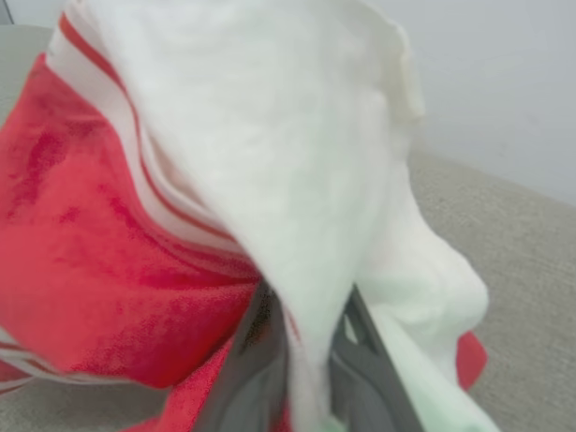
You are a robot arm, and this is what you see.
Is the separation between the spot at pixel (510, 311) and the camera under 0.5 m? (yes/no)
yes
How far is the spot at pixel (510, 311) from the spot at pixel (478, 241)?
Around 0.055 m, point to point.
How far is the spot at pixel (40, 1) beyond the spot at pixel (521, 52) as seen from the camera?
0.419 m behind.
